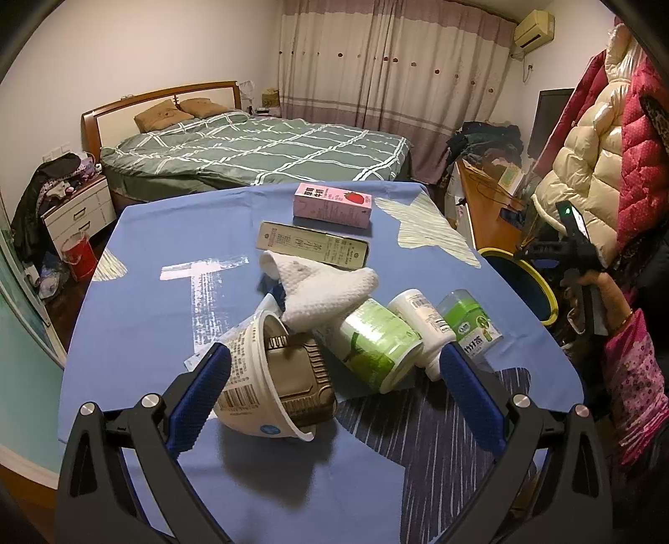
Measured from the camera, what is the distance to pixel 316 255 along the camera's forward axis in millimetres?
264

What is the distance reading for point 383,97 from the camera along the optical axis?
8.042 feet

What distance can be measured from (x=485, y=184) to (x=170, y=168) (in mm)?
1892

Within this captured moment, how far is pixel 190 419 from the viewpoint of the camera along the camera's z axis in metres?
0.07

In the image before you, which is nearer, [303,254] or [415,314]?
[415,314]

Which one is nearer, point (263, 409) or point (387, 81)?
point (263, 409)

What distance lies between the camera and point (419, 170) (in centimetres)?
277.7

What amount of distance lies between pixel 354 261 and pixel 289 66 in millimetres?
3572

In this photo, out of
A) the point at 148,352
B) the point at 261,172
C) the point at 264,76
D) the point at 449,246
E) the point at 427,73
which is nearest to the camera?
the point at 148,352

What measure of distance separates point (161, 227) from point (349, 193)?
30.9cm

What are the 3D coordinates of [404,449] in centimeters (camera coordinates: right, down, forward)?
(5.8, 13.9, 16.7)

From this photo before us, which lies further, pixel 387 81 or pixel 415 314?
pixel 387 81

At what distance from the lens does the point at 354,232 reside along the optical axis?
0.39 meters

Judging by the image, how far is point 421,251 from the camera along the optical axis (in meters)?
0.38

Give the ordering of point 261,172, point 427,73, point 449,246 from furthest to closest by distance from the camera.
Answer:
1. point 427,73
2. point 261,172
3. point 449,246

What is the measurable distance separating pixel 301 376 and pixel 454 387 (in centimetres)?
10.1

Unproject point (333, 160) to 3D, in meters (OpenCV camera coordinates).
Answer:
(0.009, -0.580, 1.200)

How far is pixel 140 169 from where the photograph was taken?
3.609 feet

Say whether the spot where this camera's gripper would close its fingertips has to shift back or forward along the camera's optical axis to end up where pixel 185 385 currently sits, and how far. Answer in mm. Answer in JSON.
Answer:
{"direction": "back", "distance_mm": 55}

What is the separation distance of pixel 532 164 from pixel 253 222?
203.9 centimetres

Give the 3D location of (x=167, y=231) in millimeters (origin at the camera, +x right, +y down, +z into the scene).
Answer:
(-254, -70, 334)

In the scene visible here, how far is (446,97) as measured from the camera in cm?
218.1

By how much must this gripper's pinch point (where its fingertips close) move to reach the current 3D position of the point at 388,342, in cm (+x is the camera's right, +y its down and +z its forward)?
(4.1, 1.3, 4.9)

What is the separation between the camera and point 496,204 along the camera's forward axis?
1.16 m

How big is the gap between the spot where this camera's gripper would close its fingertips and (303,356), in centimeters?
4.9

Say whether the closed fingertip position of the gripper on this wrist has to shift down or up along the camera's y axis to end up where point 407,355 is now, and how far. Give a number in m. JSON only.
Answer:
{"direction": "down", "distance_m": 0.022}

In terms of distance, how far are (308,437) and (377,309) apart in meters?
0.11
